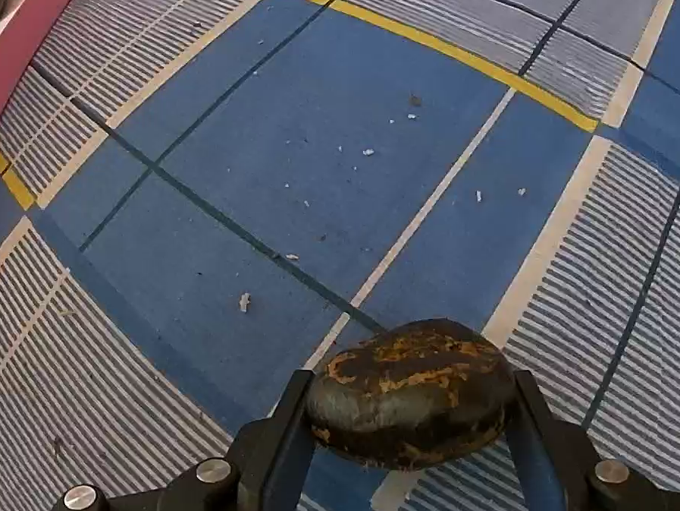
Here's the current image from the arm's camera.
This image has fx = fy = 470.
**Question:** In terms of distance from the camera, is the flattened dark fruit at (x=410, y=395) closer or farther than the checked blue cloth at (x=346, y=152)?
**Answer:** closer

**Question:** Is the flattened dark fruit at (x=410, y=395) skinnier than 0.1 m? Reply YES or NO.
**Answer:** YES

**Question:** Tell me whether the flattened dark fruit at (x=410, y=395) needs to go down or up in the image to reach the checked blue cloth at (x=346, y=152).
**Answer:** up

